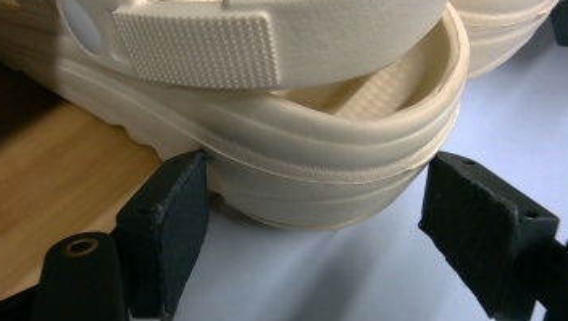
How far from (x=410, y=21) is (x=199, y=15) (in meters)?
0.04

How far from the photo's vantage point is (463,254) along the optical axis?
0.268 ft

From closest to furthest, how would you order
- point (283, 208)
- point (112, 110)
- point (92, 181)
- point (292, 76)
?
1. point (292, 76)
2. point (283, 208)
3. point (112, 110)
4. point (92, 181)

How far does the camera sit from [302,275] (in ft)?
0.41

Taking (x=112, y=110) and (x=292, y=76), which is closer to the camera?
(x=292, y=76)

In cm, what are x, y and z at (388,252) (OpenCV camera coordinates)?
(3.9, 3.4, 13.1)

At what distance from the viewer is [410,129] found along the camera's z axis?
7.7 centimetres

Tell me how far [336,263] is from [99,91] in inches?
3.86

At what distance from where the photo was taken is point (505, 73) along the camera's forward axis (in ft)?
0.57

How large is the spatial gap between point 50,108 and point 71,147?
0.92 inches

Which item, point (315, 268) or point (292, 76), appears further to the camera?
point (315, 268)

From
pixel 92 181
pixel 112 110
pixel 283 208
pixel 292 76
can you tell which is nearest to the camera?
pixel 292 76

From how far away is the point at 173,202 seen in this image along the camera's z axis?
72mm

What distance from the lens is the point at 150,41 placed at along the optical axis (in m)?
0.07

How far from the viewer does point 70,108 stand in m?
0.15

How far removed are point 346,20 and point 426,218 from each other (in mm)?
61

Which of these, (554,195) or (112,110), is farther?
(554,195)

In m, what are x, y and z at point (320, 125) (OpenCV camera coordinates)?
(0.008, -0.007, 0.073)

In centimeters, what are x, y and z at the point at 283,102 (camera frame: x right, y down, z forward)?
(0.0, -1.2, 7.4)

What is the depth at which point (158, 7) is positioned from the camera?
65 mm

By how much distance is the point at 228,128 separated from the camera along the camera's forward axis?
8.1cm

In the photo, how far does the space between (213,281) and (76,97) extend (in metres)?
0.09

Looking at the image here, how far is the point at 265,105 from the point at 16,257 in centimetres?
10.9
